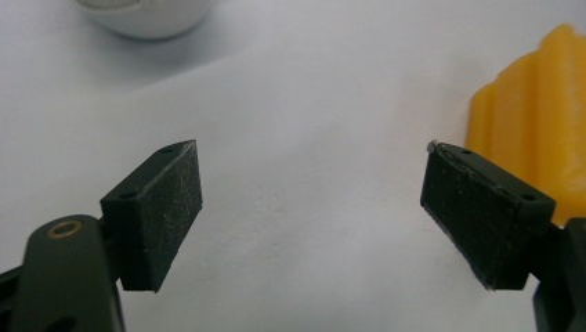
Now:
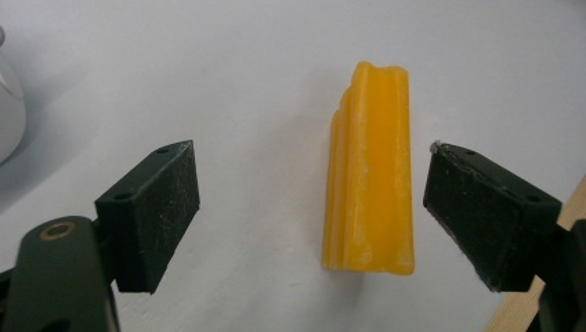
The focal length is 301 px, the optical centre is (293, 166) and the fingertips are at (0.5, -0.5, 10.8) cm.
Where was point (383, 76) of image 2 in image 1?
[582, 42]
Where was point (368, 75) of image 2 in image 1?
[570, 35]
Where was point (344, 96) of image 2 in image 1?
[517, 63]
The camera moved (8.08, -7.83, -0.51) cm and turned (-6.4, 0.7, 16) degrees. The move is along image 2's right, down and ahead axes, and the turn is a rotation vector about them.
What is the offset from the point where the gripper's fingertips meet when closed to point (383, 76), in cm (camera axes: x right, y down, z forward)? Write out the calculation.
Match in image 1: (582, 42)
Lens distortion: small
Without the rotation = (582, 42) rotated by (6.4, -0.7, -16) degrees = (542, -78)
Parallax in x = 542 - 383 = 159 px
Pixels from centre = 542 - 293 = 249 px
Depth = (focal length · move right - pixels from centre · move ahead) / parallax = (301 · 8.08 - 249 · (-0.51)) / 159 = (2432.08 - (-126.99)) / 159 = 2559.07 / 159 = 16.1 cm
Right of the camera = (x - centre x) · depth / focal length = (383 - 293) · 16.1 / 301 = 4.8 cm
Down from the camera = (y - centre y) · depth / focal length = (76 - 166) · 16.1 / 301 = -4.8 cm
From the fingertips = (right, down, depth) - fingertips = (4.8, -4.8, 16.1) - (0.5, -0.5, 10.8) = (4.3, -4.3, 5.3) cm
Is that point where the fingertips would close? no
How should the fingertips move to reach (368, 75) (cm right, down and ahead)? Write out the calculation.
Match in image 1: (570, 35)
Lens distortion: small
Without the rotation = (570, 35) rotated by (6.4, -0.7, -16) degrees = (529, -83)
Parallax in x = 529 - 368 = 161 px
Pixels from centre = 529 - 293 = 236 px
Depth = (focal length · move right - pixels from centre · move ahead) / parallax = (301 · 8.08 - 236 · (-0.51)) / 161 = (2432.08 - (-120.36)) / 161 = 2552.44 / 161 = 15.9 cm
Right of the camera = (x - centre x) · depth / focal length = (368 - 293) · 15.9 / 301 = 4.0 cm
Down from the camera = (y - centre y) · depth / focal length = (75 - 166) · 15.9 / 301 = -4.8 cm
From the fingertips = (right, down, depth) - fingertips = (4.0, -4.8, 15.9) - (0.5, -0.5, 10.8) = (3.5, -4.3, 5.1) cm
Is that point where the fingertips would close? no
